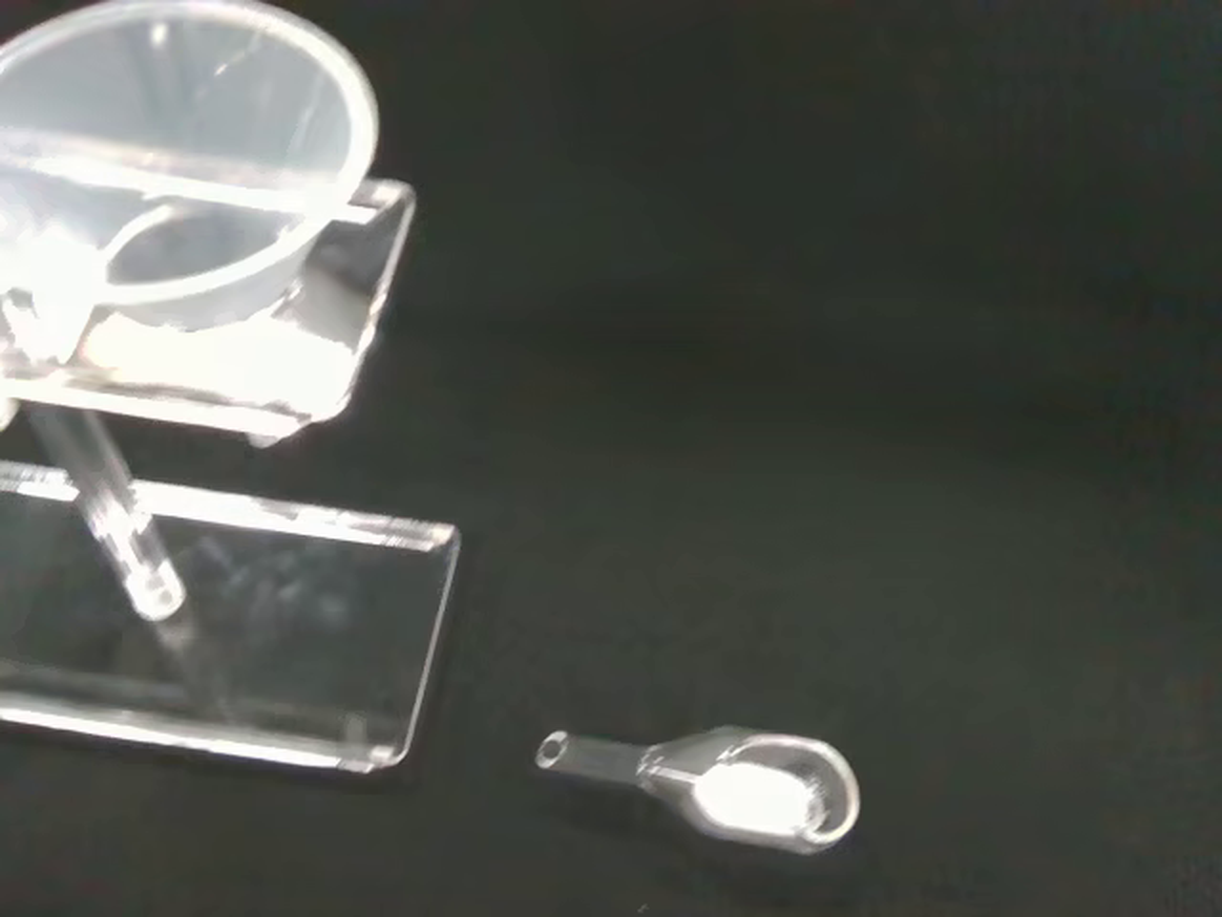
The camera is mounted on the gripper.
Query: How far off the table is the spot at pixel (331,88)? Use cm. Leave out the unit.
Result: 22.4
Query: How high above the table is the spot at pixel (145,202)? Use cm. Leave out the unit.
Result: 18.3
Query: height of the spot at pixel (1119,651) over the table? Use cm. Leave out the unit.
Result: 0.0
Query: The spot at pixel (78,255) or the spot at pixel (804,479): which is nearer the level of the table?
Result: spot at pixel (804,479)
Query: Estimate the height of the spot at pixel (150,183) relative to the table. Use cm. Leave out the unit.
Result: 18.5
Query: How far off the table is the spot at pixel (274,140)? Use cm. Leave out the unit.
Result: 20.3
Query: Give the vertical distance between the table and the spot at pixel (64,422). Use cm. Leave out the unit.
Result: 11.4
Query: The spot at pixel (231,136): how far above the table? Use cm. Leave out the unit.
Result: 19.8
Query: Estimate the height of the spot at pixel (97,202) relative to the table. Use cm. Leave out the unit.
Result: 18.5
